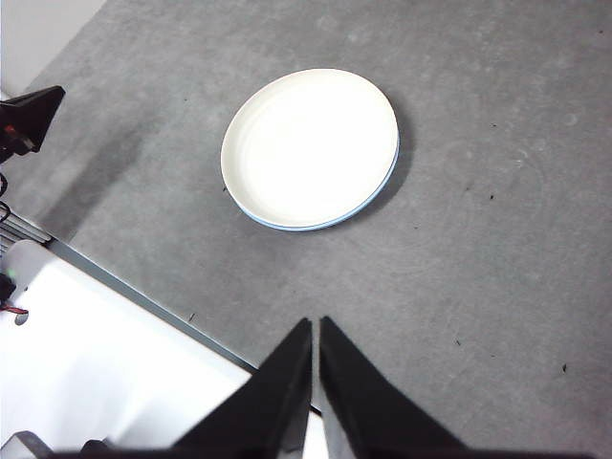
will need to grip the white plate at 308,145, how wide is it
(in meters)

0.209 meters

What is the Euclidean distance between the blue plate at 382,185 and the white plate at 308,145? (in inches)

4.5 inches

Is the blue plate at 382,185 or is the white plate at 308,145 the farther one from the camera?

The white plate

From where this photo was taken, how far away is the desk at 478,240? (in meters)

0.411 meters

